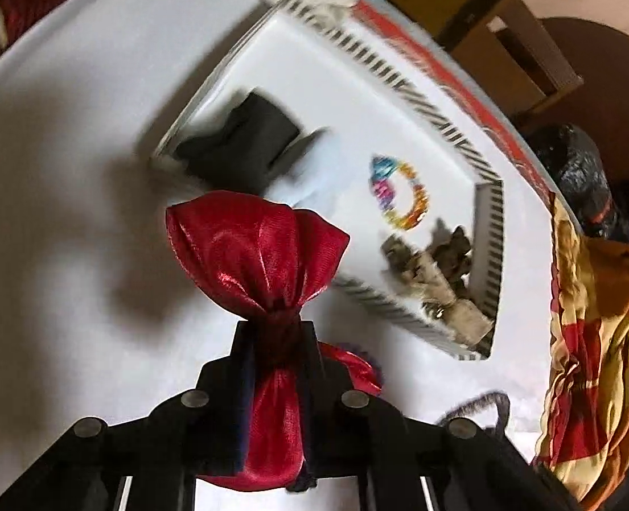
Ranking the striped tray at (488,213) and the point at (297,181) by depth, the farther comes out as the striped tray at (488,213).
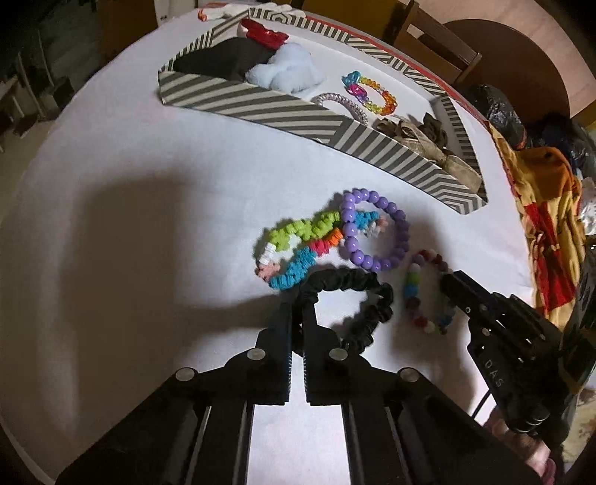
Ranking the white tablecloth at (149,224) and the black scrunchie at (358,298) by depth, the farther comes out as the black scrunchie.
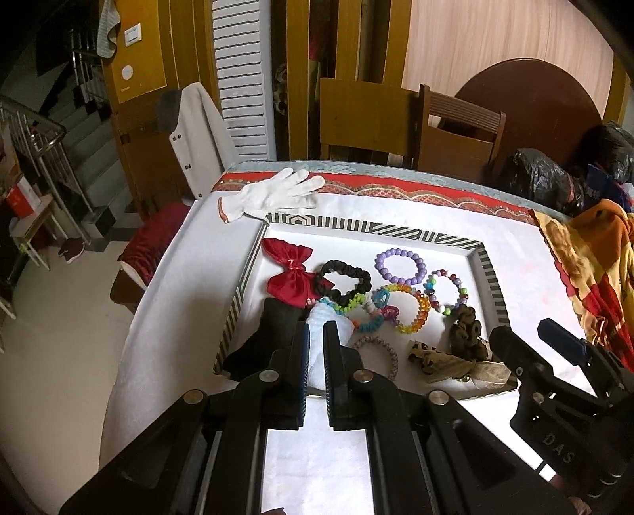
Ranking the white glove at (274,194) and the striped-rim tray at (373,229) by depth, the farther comes out as the white glove.
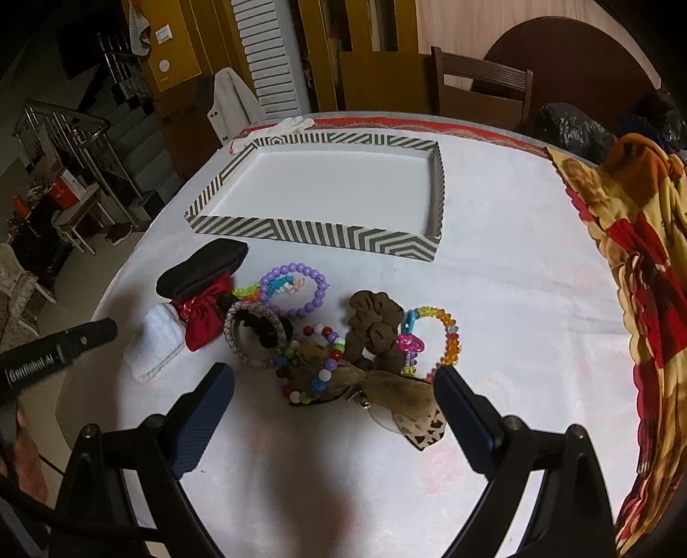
Ranking the point at (292,310) and the point at (316,376) by depth, the farther comes out as the point at (292,310).
